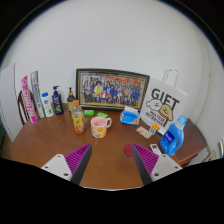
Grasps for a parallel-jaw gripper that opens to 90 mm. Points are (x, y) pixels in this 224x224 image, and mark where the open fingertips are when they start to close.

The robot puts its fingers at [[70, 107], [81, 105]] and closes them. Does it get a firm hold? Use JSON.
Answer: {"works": true}

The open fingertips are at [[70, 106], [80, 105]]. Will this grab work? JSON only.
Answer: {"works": true}

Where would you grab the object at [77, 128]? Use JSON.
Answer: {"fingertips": [[70, 107], [81, 105]]}

